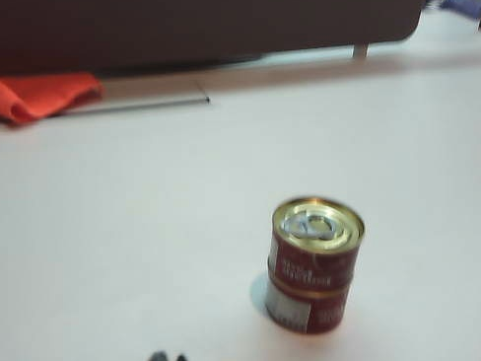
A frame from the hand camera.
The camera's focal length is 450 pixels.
**Before I do anything, I need to know how wide the can at 317,231 is. (in centimeters) Leave out the unit.**
5.1

**how long the can at 317,231 in real life
(in centimeters) Leave out the unit.**
8.5

